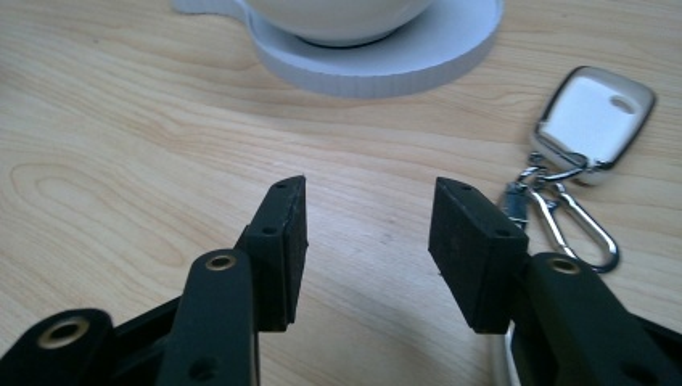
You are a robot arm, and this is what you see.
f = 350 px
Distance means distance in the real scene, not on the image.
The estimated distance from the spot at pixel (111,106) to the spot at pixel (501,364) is 9.6 inches.
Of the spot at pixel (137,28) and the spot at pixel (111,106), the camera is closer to the spot at pixel (111,106).
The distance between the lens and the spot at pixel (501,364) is 4.6 inches.
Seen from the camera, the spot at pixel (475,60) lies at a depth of 8.0 inches.
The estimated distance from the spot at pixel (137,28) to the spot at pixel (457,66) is 9.4 inches.
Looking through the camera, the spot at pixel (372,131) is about 7.3 inches away.
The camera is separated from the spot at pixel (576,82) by 6.8 inches.
